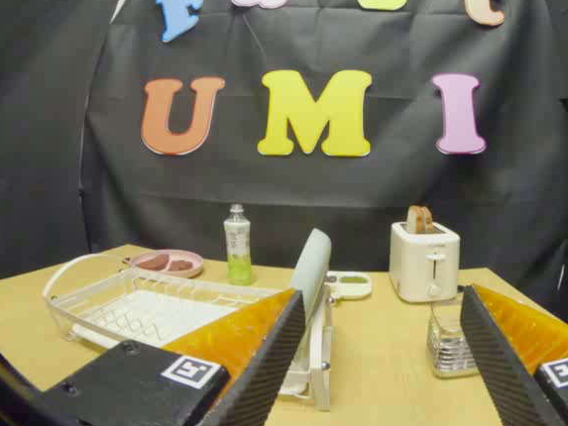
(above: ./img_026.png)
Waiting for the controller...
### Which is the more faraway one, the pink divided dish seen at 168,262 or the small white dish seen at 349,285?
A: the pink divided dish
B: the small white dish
A: the pink divided dish

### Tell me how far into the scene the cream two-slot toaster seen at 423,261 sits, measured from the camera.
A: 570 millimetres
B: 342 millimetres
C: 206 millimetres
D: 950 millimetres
A: 570 millimetres

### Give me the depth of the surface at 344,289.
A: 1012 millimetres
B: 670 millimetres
B: 670 millimetres

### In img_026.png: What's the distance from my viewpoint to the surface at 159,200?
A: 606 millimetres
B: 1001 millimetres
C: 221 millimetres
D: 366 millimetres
B: 1001 millimetres

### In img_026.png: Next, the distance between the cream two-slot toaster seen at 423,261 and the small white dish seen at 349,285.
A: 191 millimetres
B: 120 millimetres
A: 191 millimetres

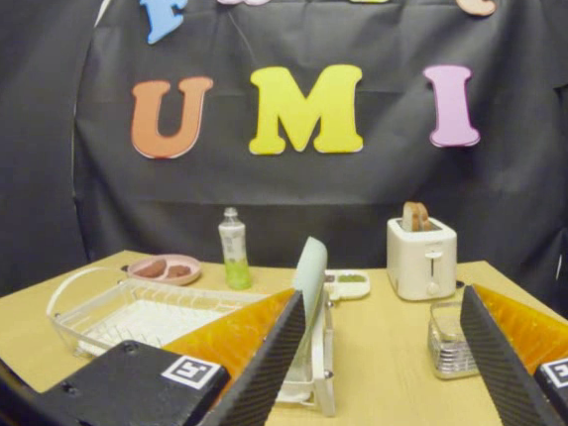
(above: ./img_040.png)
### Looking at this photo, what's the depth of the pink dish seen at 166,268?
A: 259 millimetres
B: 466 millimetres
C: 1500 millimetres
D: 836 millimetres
D: 836 millimetres

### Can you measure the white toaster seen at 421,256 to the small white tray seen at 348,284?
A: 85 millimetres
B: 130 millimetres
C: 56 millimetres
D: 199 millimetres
D: 199 millimetres

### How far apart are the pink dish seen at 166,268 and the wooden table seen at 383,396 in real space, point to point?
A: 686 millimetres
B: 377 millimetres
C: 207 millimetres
A: 686 millimetres

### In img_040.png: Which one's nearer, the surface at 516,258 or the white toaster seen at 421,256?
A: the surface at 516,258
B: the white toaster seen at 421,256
B: the white toaster seen at 421,256

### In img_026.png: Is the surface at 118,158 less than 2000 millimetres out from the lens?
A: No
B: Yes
B: Yes

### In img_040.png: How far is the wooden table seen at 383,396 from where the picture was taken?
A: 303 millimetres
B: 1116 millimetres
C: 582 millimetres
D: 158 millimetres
A: 303 millimetres

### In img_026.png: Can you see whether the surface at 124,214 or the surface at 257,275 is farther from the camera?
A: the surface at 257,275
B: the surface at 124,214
B: the surface at 124,214

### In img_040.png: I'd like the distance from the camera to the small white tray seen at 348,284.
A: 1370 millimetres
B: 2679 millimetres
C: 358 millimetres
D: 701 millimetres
D: 701 millimetres

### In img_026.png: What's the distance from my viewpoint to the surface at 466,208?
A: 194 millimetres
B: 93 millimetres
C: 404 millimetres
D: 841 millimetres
D: 841 millimetres

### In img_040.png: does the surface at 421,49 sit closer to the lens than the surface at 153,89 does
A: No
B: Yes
B: Yes

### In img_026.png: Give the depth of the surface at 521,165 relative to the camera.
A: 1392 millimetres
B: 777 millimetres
B: 777 millimetres

